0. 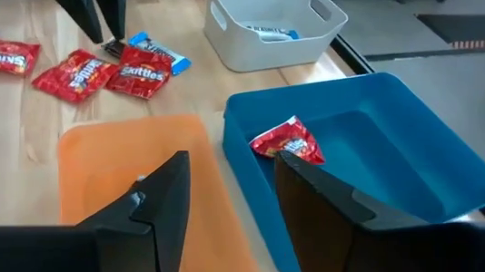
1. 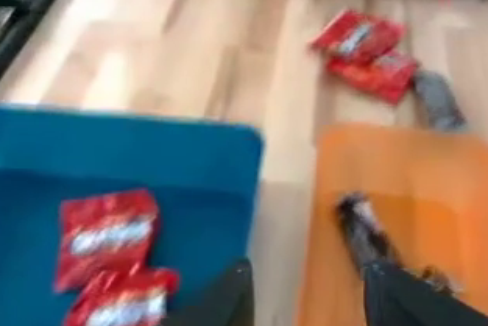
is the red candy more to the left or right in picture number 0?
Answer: left
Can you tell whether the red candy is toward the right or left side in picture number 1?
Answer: left
